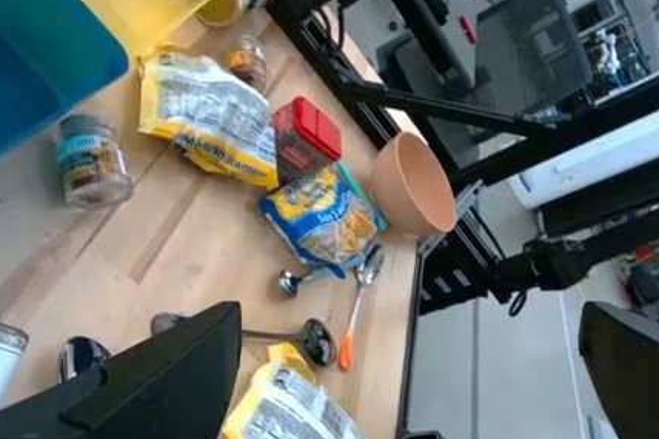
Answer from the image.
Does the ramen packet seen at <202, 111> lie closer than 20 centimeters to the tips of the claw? no
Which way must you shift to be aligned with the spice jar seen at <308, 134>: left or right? To grasp the spice jar seen at <308, 134>, the jaws have to slide left.
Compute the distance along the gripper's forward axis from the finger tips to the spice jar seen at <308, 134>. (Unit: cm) The forward distance from the fingertips along the approach axis to the spice jar seen at <308, 134> is 38 centimeters.
